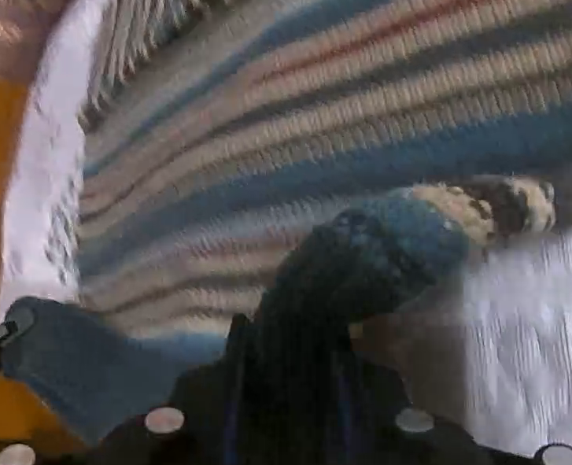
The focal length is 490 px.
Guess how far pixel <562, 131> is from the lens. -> 15.5 centimeters.
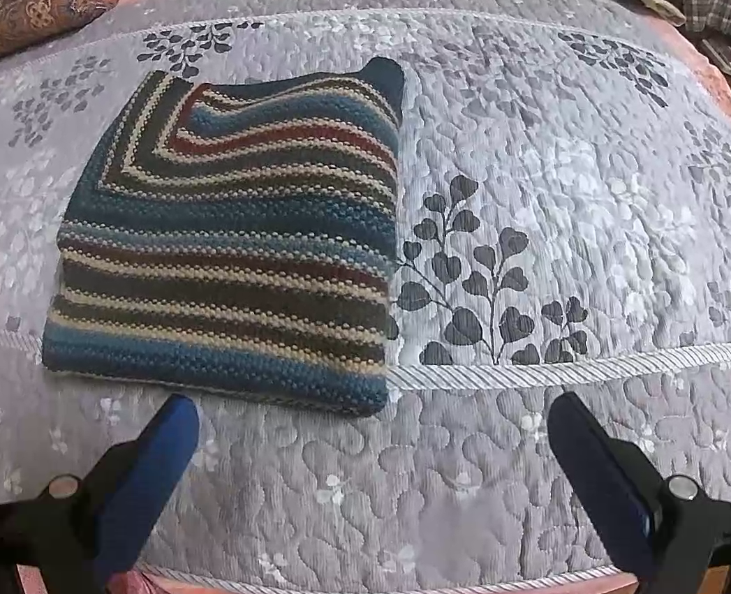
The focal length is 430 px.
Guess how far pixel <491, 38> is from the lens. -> 45.5 centimeters.
